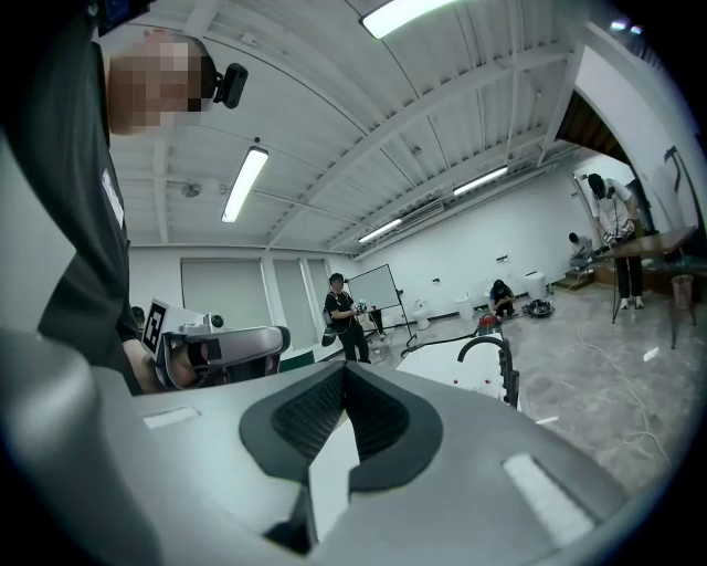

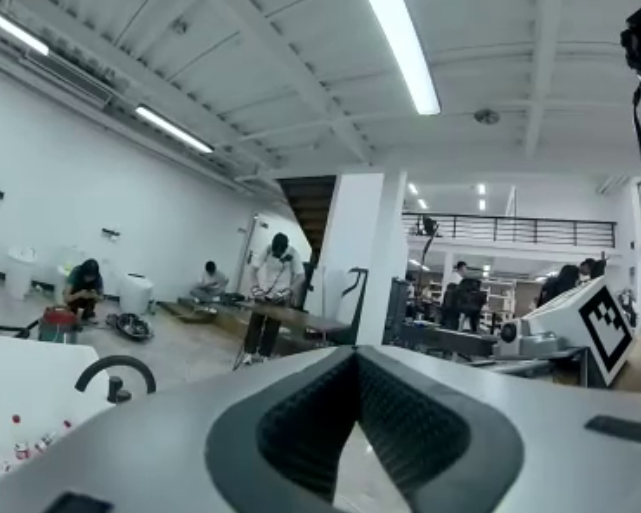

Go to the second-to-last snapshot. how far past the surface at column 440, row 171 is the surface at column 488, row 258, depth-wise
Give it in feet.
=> 2.7 feet
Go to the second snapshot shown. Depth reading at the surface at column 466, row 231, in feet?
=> 17.9 feet
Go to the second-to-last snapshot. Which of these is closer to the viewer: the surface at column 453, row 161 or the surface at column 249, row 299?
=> the surface at column 453, row 161
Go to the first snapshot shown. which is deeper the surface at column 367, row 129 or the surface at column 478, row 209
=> the surface at column 478, row 209
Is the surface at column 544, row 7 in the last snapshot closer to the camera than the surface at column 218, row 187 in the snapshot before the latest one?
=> yes
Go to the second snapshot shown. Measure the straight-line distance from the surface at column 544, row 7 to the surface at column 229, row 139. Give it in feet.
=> 12.4 feet
